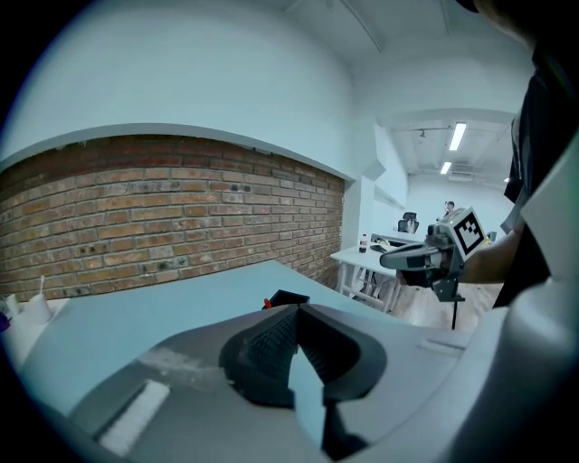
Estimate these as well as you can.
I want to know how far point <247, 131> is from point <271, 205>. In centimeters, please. 42 centimeters.
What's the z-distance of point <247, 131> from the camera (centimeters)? 51 centimeters.
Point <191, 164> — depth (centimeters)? 49 centimeters.
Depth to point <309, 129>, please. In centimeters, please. 73 centimeters.
